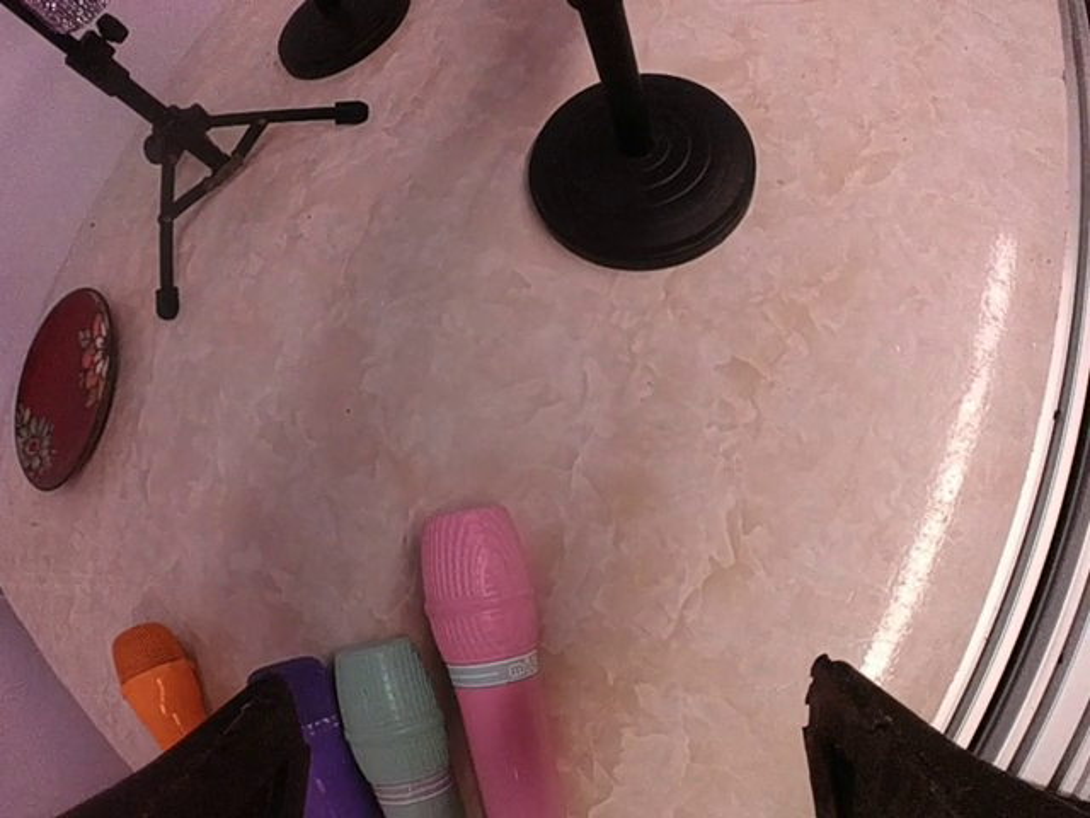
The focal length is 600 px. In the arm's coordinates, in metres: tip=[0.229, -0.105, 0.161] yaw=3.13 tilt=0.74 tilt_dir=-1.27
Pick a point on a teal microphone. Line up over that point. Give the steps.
Teal microphone: at (392, 714)
Spot straight below the gripper: (652, 614)
Offset right in the image ≈ -0.098 m
Offset up in the image ≈ -0.039 m
Image right, in the arm's axes = (cos(yaw), sin(yaw)) = (cos(3.13), sin(3.13)) = (-1.000, 0.012)
Image up, in the arm's axes = (-sin(yaw), cos(yaw)) = (-0.012, -1.000)
Move = offset right × image right + offset up × image up = -0.098 × (-1.000, 0.012) + (-0.039) × (-0.012, -1.000) = (0.098, 0.038) m
Target = tip + move = (0.229, -0.105) + (0.098, 0.038) = (0.327, -0.067) m
Distance to move = √(0.098² + 0.038²) = 0.105 m
Already lined up (within 0.02 m)? 0.105 ≥ 0.02, so no
